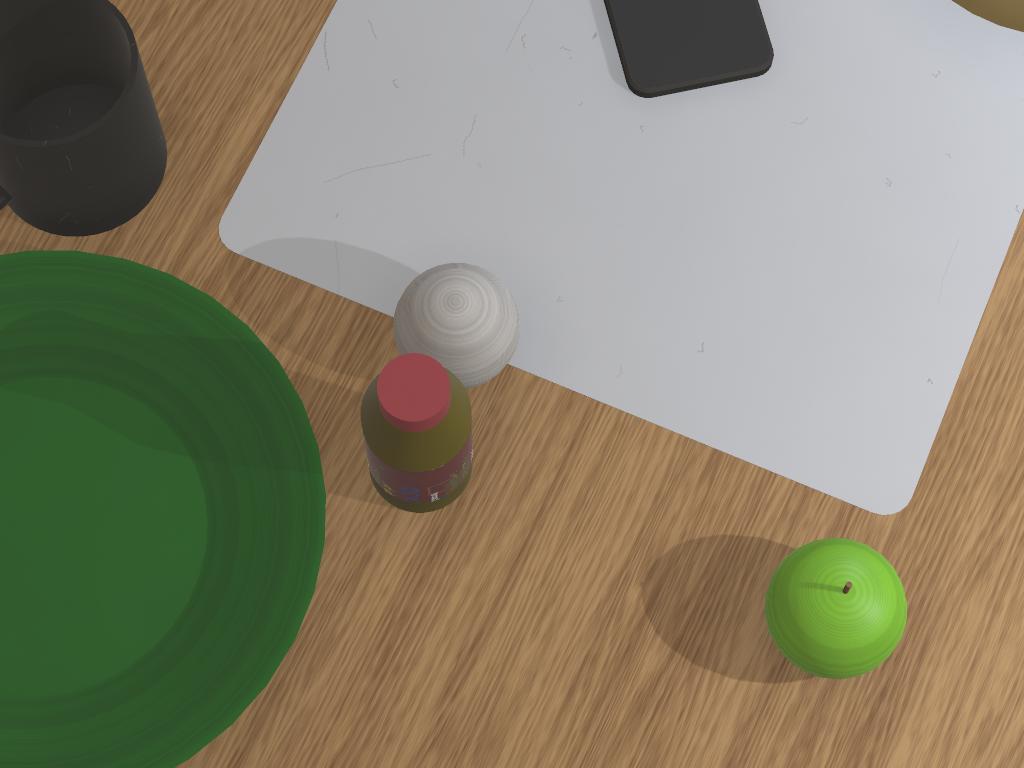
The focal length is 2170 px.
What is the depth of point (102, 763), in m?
0.910
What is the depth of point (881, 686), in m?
0.944
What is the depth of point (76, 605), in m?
0.950
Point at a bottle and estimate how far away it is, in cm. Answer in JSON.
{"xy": [417, 434], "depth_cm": 89.7}
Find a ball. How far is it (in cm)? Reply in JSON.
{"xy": [459, 321], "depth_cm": 94.3}
